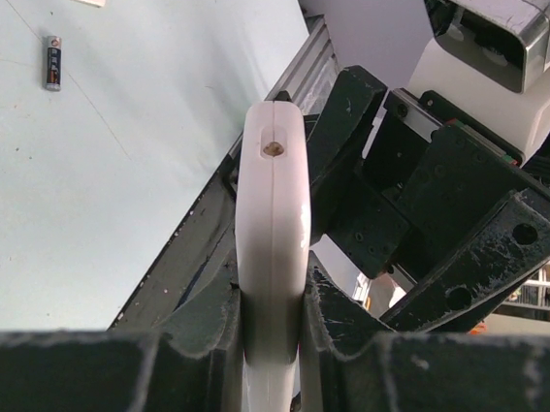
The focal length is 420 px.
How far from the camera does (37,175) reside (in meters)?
0.329

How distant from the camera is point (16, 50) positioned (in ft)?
1.026

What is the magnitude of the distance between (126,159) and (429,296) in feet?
1.064

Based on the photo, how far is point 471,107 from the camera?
6.67 inches

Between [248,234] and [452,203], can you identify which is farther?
[452,203]

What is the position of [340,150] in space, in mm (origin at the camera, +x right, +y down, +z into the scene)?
(29, -25, 185)

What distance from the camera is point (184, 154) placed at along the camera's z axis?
1.531 ft

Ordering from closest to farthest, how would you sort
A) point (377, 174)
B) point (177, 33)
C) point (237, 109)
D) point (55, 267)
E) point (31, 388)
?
point (31, 388)
point (377, 174)
point (55, 267)
point (177, 33)
point (237, 109)

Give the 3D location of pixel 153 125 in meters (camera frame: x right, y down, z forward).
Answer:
(-0.124, -0.082, 0.427)

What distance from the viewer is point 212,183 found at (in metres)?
0.507

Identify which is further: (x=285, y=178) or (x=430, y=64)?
(x=430, y=64)

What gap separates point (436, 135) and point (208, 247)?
0.372m

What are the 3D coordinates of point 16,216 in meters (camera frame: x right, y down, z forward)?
(-0.196, 0.008, 0.317)

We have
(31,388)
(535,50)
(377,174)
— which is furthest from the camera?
(377,174)

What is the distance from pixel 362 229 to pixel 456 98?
0.077m

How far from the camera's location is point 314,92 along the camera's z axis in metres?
0.720

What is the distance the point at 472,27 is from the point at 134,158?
0.340 metres

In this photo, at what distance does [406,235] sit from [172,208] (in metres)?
0.311

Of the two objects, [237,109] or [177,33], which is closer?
[177,33]

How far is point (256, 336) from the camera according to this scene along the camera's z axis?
10.5 centimetres

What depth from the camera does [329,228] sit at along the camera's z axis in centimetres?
23.2

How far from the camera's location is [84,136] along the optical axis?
1.188 ft

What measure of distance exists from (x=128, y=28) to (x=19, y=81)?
12.3 cm
